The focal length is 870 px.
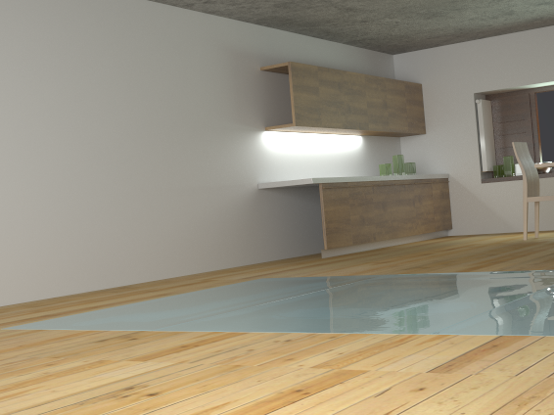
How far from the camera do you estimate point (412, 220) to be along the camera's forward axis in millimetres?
10194

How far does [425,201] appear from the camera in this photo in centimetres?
1052

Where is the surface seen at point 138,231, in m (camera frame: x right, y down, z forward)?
(-1.17, 0.20, 7.35)

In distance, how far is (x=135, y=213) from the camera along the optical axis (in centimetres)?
734

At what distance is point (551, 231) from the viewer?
33.3 ft

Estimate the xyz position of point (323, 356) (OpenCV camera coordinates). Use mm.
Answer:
(162, 517, 3016)

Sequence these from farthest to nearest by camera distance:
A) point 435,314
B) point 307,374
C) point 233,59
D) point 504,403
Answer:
point 233,59 → point 435,314 → point 307,374 → point 504,403

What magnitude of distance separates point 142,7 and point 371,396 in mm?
5884

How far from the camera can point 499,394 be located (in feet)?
7.30

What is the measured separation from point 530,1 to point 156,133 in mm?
4152

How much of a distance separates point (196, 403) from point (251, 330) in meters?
1.41

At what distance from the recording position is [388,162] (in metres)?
11.2

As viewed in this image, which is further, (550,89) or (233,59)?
(550,89)

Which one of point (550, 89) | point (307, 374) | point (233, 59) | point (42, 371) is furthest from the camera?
point (550, 89)

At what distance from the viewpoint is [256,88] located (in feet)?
29.2

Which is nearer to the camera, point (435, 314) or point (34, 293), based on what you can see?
point (435, 314)

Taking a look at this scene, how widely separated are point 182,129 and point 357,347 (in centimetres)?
505

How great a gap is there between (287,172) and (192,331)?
5366 millimetres

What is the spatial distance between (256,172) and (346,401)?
6563 mm

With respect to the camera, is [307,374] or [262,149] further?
[262,149]

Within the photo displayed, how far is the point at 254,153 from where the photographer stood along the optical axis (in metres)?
8.79

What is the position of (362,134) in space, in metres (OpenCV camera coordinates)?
(1.04, -0.89, 10.53)

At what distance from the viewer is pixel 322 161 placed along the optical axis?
985cm
